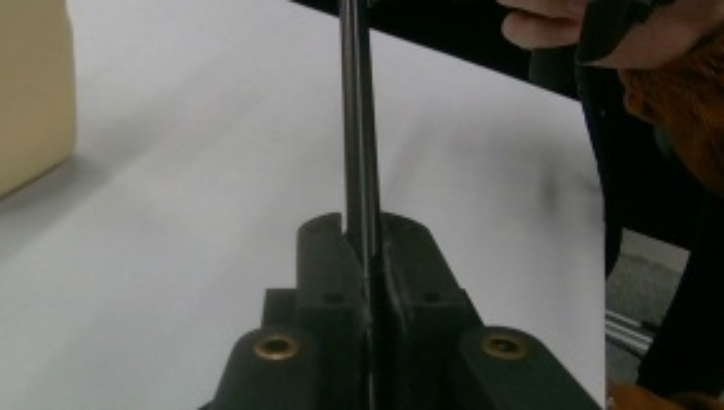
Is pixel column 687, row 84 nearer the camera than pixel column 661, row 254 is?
Yes
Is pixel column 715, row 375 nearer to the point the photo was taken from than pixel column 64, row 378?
No
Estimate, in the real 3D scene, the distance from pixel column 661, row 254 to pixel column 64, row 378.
Approximately 1.747 m
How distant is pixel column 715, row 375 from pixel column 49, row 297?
Approximately 0.502 m
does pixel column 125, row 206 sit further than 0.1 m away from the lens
Yes
